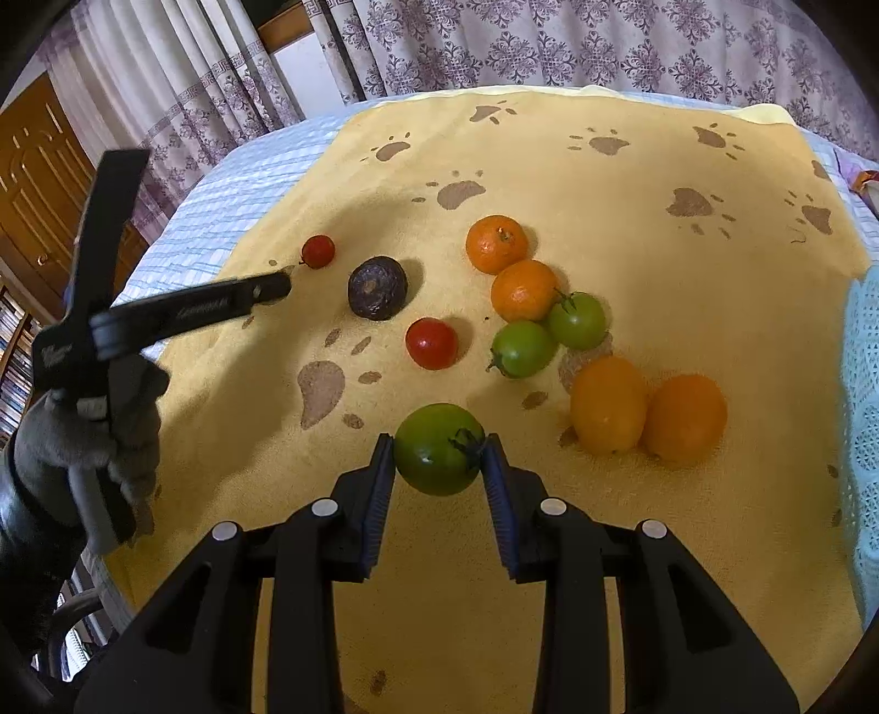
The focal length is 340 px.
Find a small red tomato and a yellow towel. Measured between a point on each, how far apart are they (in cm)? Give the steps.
Small red tomato: at (432, 343), depth ≈ 16.8 cm
Yellow towel: at (712, 232), depth ≈ 15.8 cm
Difference across the image ≈ 20.4 cm
Depth difference = 16.8 − 15.8 = 1.0 cm
Total distance = √(difference across the image² + depth difference²) = √(20.4² + 1.0²) = 20.4 cm
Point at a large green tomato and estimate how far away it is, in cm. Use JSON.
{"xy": [578, 323], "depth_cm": 14.9}
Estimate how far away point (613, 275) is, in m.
0.17
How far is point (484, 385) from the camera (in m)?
0.17
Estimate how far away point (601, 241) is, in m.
0.19
